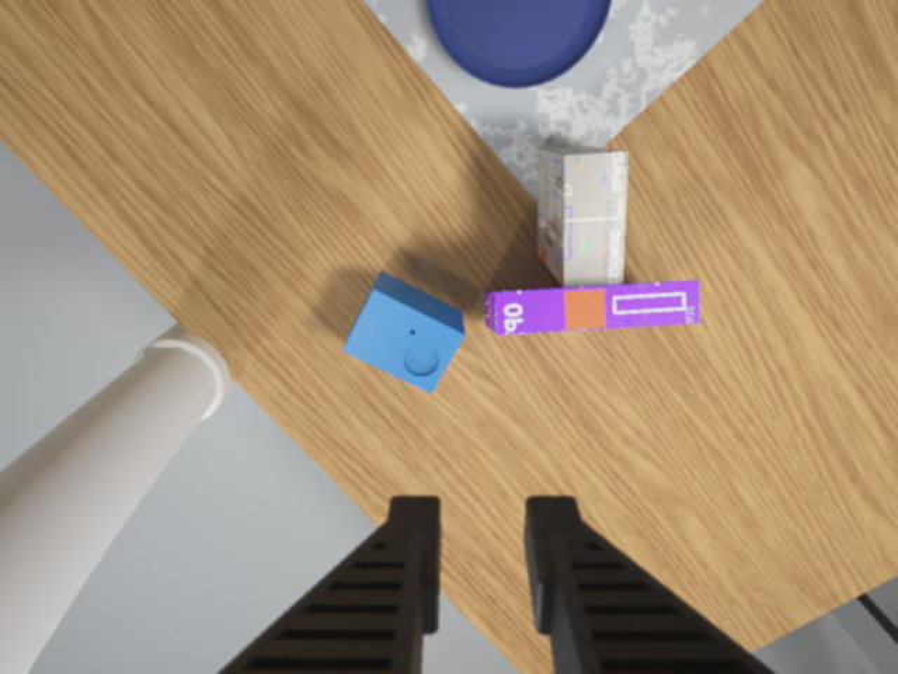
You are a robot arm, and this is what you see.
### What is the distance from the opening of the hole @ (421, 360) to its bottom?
approximately 0.6 cm

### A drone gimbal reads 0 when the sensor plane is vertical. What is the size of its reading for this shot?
approximately 70 deg

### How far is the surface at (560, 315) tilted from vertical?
approximately 74 deg

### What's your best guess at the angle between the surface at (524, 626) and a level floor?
approximately 0 deg

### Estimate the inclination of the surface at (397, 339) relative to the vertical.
approximately 90 deg

